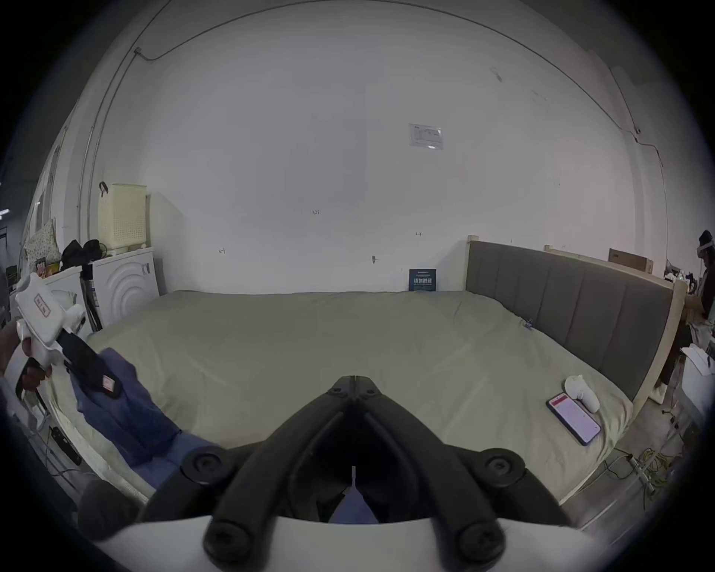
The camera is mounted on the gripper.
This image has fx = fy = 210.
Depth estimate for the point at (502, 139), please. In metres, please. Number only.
1.031
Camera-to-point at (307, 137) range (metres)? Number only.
1.037
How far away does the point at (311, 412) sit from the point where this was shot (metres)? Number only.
0.073
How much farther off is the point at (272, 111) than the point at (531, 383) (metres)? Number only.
0.599
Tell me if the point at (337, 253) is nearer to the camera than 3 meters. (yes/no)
yes
